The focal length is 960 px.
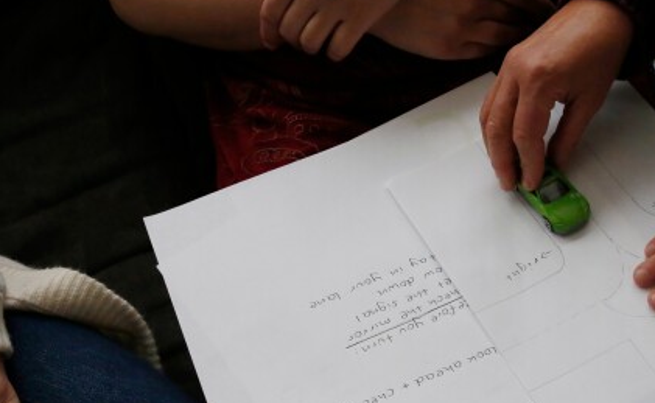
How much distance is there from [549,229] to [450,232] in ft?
0.25

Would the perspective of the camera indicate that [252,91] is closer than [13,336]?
No

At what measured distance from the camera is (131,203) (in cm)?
105

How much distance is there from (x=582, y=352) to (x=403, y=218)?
0.19m

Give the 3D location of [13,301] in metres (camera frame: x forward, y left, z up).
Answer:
(0.81, 0.26, -0.08)

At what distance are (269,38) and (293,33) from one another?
0.03 metres

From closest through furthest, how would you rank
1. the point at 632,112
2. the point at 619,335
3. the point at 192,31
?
the point at 619,335 → the point at 632,112 → the point at 192,31

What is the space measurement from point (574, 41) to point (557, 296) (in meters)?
0.20

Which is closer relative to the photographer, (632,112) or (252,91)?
(632,112)

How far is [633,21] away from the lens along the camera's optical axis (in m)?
0.77

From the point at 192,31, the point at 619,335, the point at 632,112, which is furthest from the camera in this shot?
the point at 192,31

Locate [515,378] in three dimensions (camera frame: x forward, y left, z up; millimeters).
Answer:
(662, -133, -125)

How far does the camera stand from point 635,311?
2.20 feet

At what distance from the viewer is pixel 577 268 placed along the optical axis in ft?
2.31

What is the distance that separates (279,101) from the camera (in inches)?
37.4

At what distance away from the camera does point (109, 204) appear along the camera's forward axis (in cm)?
105

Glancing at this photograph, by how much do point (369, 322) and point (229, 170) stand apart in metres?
0.29

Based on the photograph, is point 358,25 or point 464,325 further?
point 358,25

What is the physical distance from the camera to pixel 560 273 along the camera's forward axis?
2.31ft

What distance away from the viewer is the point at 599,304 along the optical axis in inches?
26.7

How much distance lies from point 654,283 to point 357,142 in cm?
29

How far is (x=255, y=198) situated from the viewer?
2.68ft

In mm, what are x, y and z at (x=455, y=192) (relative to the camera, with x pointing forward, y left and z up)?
(773, -104, 8)
